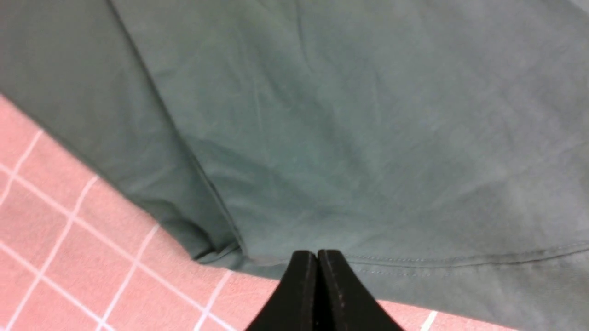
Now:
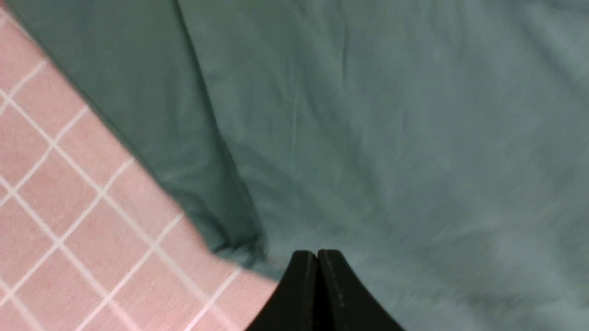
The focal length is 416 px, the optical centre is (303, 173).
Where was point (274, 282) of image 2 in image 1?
[268, 281]
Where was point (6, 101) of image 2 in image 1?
out of view
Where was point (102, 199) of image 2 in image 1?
[74, 223]
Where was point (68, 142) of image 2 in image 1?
[28, 171]
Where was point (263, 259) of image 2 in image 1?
[249, 259]
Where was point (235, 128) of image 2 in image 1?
[195, 121]
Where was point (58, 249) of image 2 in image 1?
[40, 281]
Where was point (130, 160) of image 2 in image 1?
[94, 177]
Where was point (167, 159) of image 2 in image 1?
[131, 169]
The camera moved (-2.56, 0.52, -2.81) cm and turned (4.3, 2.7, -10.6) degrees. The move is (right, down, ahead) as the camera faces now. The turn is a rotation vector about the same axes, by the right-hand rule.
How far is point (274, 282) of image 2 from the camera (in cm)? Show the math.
Same point in image 1: (268, 281)
Lens distortion: small
Without the rotation = (268, 281) rotated by (-4.3, -2.7, 10.6) degrees = (224, 305)
Parallax in x = 224 - 274 = -50 px
Pixels from centre = 224 - 303 = -79 px
Depth = (focal length * move right - pixels from centre * move ahead) / parallax = (416 * (-2.56) - (-79) * (-2.81)) / (-50) = (-1064.96 - 221.99) / (-50) = -1286.95 / (-50) = 25.7 cm
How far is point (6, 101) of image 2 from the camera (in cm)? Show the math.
Same point in image 1: out of view, so can't triangulate
Depth ≈ 29.9 cm
